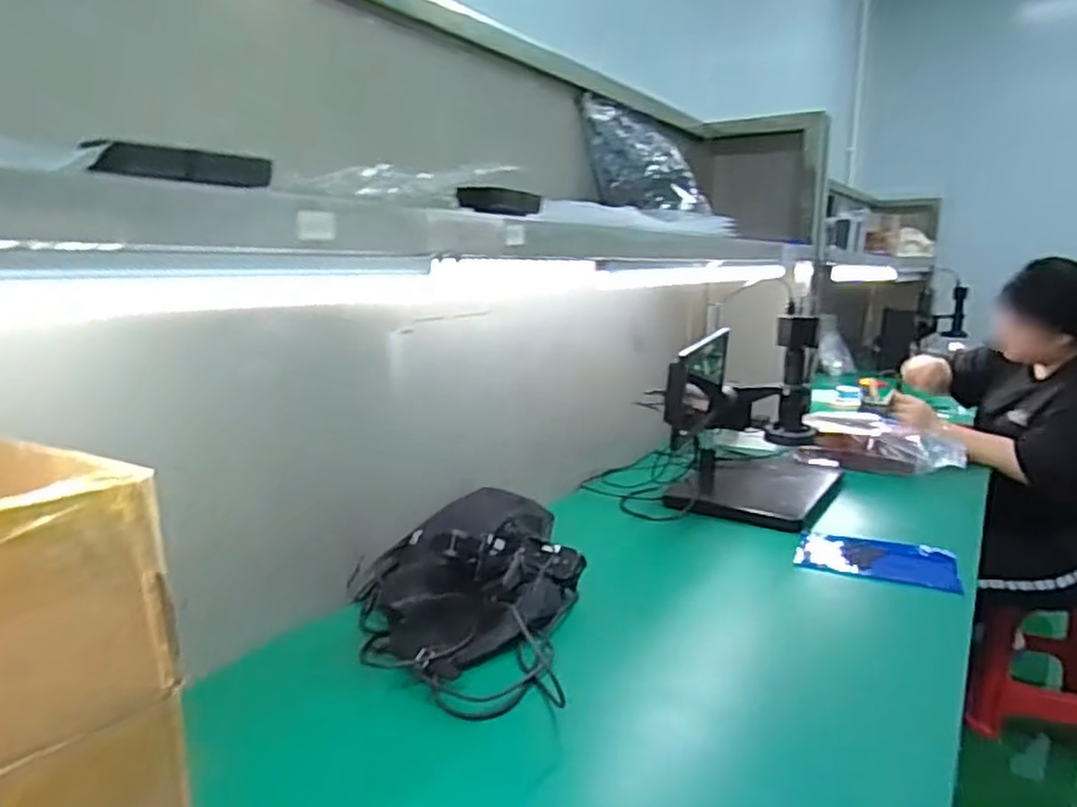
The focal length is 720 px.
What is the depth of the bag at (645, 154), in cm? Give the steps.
Opposite edges: (580, 96), (711, 213)
Physical span ≈ 34.0 cm
Apparent span = √((711 - 580)² + (213 - 96)²) = 176 px
Depth = focal length · physical span / apparent span = 720 · 34.0 / 176 = 139.1 cm
